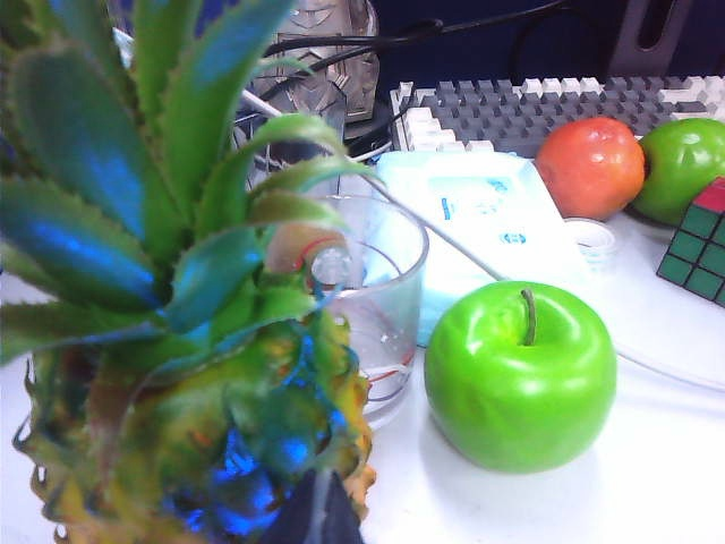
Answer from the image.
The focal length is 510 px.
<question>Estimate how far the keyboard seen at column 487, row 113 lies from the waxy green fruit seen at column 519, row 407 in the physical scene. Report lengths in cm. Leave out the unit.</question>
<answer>33.6</answer>
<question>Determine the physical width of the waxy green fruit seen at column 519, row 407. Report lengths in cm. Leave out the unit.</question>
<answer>7.4</answer>
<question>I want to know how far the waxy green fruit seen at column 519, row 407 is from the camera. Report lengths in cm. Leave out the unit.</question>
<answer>19.0</answer>
